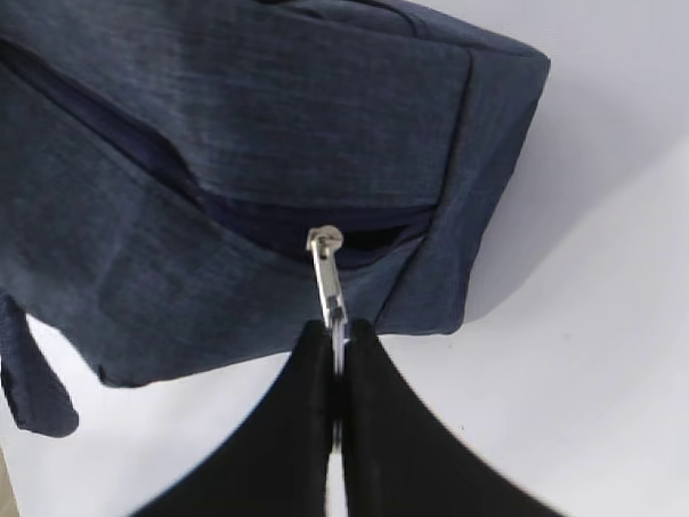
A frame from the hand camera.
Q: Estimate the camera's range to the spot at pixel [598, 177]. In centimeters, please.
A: 23.9
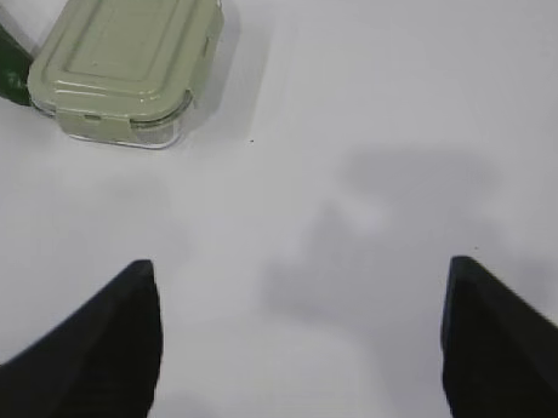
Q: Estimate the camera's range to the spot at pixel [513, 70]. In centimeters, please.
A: 44.1
